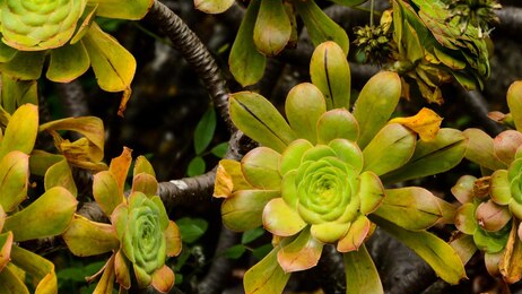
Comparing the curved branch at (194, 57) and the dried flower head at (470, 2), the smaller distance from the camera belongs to the dried flower head.
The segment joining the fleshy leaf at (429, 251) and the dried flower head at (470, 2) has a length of 0.162 metres.
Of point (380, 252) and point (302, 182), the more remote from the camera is point (380, 252).
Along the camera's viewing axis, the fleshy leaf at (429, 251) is 0.881 metres out.
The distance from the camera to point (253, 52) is 0.955 metres.
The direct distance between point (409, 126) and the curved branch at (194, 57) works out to 0.197 metres.
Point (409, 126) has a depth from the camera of 0.859 metres.
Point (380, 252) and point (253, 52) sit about 0.337 metres from each other.
